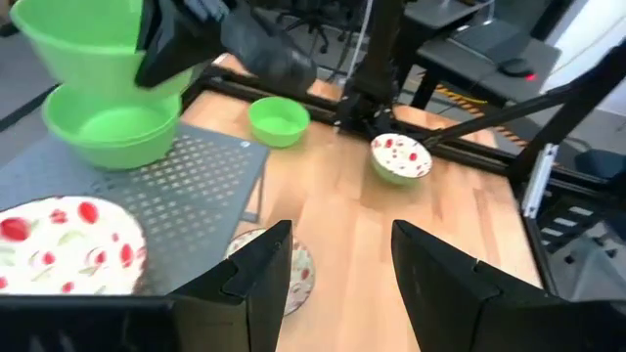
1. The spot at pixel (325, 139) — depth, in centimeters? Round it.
It's 69 cm away.
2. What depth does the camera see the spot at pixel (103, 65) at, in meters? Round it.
I'd say 0.22 m.
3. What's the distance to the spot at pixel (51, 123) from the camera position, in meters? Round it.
The spot at pixel (51, 123) sits about 0.29 m away.
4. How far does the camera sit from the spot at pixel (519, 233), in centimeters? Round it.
61 cm or so.
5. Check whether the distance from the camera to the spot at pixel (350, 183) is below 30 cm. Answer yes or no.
No.
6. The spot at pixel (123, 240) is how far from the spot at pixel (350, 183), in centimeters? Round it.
Looks like 43 cm.
